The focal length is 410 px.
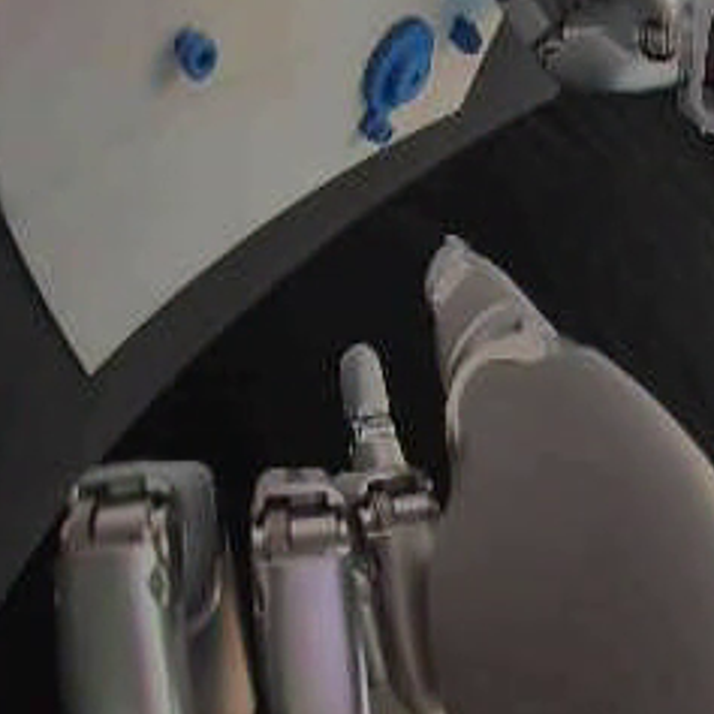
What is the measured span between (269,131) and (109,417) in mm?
187

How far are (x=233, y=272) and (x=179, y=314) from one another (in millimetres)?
50

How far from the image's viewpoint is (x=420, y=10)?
246mm

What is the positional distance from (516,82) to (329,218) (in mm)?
317

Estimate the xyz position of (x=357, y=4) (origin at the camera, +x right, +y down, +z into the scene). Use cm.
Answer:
(-1.0, -15.7, 20.3)

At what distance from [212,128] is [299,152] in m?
0.084

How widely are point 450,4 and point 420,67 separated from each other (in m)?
0.050

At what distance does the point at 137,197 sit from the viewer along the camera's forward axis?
178 millimetres

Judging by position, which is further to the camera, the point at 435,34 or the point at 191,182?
the point at 435,34

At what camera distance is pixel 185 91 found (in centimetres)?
16.0

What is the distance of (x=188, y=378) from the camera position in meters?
0.326

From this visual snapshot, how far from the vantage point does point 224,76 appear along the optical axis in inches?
6.81

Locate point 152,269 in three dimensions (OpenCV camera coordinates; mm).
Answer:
(-116, -40, 220)

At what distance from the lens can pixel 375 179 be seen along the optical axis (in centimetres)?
40.2

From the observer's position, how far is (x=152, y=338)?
0.276 meters

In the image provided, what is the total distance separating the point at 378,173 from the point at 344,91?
5.61 inches

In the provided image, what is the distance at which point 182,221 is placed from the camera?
218 mm

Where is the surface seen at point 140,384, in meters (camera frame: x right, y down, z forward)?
(-0.161, 0.011, 0.289)

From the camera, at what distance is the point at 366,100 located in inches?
10.83
